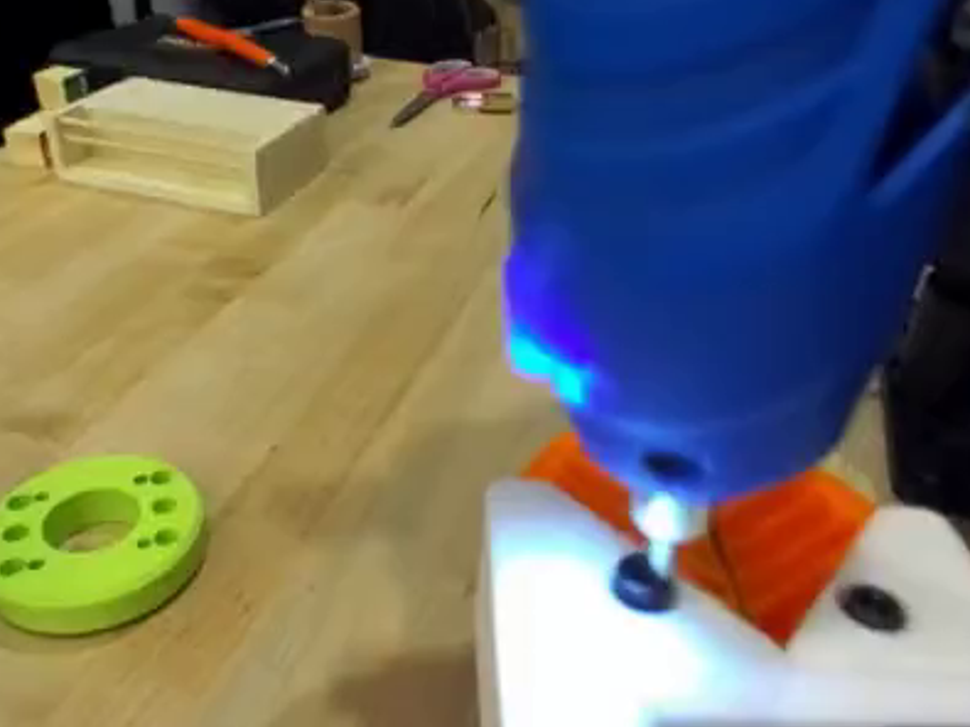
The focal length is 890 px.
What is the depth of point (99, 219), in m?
0.650
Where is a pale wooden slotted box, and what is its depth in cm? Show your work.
Location: (209, 148)
Edges: (47, 124), (321, 165)
Span in the image = sqrt((321 - 47)^2 + (165 - 124)^2) = 277 px
True span ≈ 21.4 cm
Depth = focal length * true span / span in the image = 890 * 21.4 / 277 = 68.8 cm
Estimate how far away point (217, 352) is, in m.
0.508
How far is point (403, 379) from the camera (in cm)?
49.0
